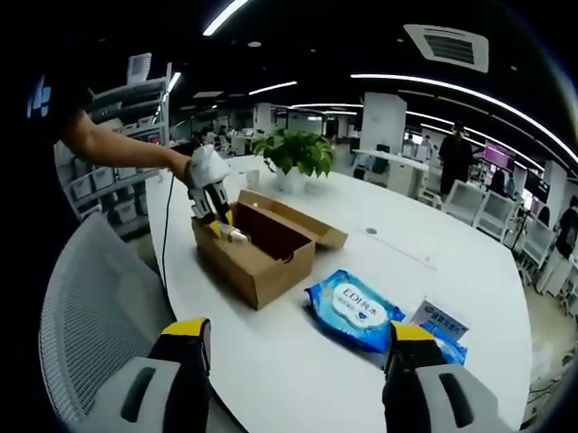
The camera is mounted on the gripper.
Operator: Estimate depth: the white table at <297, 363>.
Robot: roughly 0.230 m
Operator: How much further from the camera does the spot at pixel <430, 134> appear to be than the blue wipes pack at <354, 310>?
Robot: roughly 4.305 m
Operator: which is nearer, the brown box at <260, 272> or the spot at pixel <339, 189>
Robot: the brown box at <260, 272>
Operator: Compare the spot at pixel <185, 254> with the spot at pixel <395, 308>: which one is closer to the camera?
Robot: the spot at pixel <395, 308>
